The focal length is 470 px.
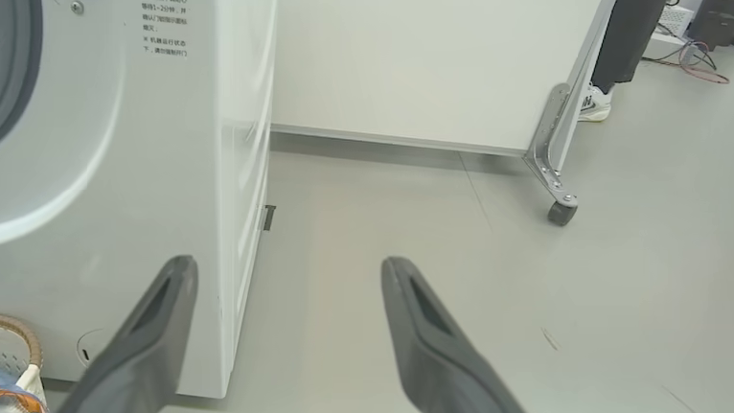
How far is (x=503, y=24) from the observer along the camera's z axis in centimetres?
99.0

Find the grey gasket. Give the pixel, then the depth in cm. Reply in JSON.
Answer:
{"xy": [22, 46], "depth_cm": 29.9}

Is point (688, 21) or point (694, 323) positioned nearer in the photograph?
point (694, 323)

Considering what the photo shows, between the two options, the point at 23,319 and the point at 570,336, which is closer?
the point at 23,319

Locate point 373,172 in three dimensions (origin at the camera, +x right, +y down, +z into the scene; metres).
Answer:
(0.010, -0.078, 1.117)

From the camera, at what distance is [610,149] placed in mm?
1426

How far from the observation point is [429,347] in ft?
0.300

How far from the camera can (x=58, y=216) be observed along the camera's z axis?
13.62 inches

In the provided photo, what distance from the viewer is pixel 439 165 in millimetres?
1186

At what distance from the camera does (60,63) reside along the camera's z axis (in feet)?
1.018

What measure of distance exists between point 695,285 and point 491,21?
1.937 ft

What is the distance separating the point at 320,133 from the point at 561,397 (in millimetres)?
707

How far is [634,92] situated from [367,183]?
137.8cm

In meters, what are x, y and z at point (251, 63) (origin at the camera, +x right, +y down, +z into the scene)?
(-0.116, -0.143, 0.476)

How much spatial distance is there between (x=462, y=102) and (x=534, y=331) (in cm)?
52.3

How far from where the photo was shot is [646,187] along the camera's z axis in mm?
1237

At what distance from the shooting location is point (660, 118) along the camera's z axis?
1.744 meters
